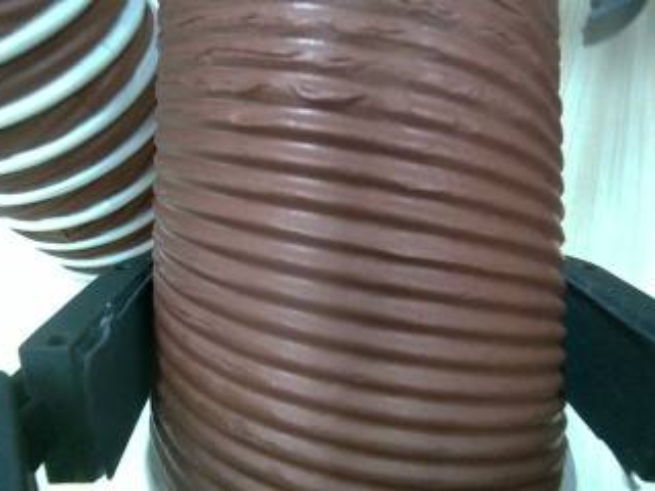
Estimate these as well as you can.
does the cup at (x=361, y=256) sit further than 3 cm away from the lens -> Yes
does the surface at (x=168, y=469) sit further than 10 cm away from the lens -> No
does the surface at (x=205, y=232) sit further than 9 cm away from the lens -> No
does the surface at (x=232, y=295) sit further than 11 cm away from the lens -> No
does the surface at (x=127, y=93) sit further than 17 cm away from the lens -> No
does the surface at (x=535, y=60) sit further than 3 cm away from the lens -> Yes
